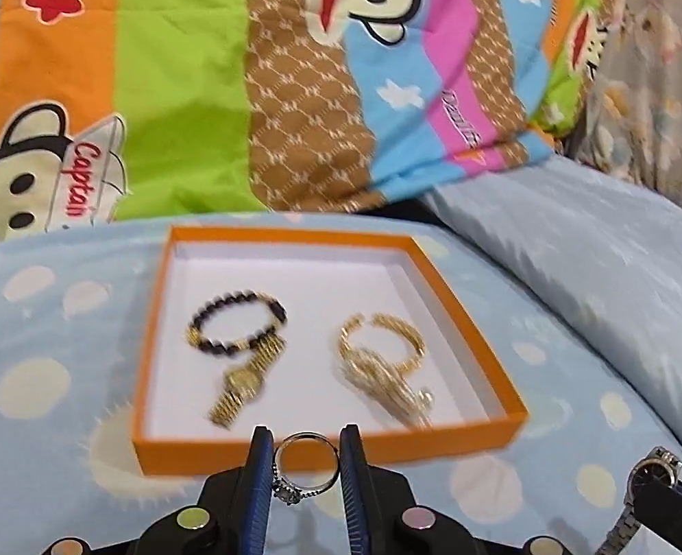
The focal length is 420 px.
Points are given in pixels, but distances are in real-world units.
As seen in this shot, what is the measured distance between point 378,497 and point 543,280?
0.355 metres

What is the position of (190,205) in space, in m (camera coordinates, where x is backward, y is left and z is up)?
(-0.382, 0.142, 0.071)

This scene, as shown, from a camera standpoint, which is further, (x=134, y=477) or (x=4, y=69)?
(x=4, y=69)

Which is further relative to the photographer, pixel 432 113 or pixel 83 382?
pixel 432 113

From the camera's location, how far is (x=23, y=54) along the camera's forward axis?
27.9cm

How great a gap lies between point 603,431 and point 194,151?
44.5 cm

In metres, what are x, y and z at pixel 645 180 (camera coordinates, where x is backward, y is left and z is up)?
(-0.919, -0.836, 0.291)

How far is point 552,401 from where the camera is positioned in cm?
26.9

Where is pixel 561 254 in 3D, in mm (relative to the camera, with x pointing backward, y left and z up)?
(-411, -236, 30)

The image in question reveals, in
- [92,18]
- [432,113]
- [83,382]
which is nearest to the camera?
[83,382]

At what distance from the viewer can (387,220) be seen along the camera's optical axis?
0.475m

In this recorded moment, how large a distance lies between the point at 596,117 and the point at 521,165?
1.624ft

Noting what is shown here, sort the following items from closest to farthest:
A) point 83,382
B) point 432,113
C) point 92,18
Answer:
point 83,382
point 92,18
point 432,113

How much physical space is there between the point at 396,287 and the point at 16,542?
0.321 m

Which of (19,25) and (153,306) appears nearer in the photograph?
(153,306)

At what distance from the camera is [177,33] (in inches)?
14.84

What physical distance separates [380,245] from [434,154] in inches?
9.09

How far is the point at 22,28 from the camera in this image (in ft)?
0.891

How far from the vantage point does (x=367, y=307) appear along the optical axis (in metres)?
0.321

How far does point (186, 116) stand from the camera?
1.273 feet

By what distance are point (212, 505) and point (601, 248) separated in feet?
1.774

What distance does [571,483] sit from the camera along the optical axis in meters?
0.209

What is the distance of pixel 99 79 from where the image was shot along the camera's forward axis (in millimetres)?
337
